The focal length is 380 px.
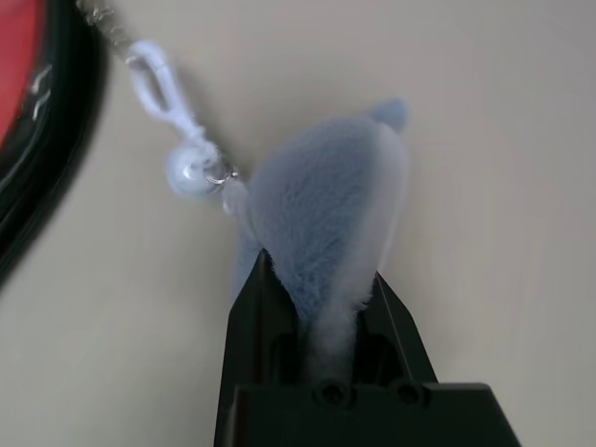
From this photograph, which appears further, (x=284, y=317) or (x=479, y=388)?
(x=284, y=317)

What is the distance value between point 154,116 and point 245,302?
0.308 feet

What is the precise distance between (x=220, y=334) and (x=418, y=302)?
3.41 inches

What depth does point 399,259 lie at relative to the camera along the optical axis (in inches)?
6.38

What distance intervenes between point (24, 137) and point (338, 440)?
152 millimetres

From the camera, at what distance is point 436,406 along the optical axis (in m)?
0.06

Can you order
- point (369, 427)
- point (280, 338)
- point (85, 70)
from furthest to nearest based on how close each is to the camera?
point (85, 70) → point (280, 338) → point (369, 427)

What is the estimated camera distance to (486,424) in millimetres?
61

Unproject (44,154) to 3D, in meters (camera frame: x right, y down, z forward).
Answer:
(-0.097, -0.026, 0.143)

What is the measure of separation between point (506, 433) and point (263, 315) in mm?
56

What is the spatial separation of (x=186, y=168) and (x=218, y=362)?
0.08 metres

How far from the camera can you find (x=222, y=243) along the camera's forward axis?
0.16 meters

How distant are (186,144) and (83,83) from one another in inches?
1.78

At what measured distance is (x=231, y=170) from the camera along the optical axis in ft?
0.52

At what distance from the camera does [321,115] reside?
0.532ft

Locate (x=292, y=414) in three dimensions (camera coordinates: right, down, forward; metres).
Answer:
(-0.001, 0.031, 0.060)

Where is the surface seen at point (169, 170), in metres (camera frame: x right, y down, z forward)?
(-0.053, -0.022, 0.155)

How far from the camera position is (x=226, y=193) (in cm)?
15.7

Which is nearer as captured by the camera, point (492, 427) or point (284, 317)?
point (492, 427)

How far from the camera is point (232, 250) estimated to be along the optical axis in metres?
0.16

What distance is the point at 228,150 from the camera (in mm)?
159

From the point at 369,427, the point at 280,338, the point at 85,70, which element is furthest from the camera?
the point at 85,70

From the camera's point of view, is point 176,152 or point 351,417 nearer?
point 351,417
